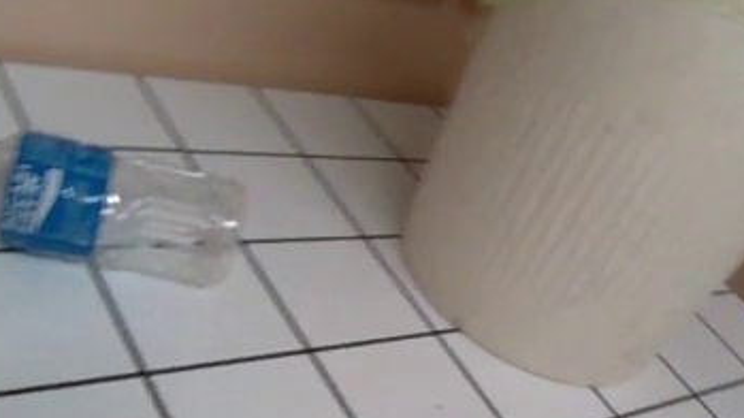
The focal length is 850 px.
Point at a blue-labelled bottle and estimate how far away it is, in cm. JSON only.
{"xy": [58, 197], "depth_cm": 42.6}
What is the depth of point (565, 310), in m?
0.55
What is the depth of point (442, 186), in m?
0.57
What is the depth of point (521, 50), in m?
0.50
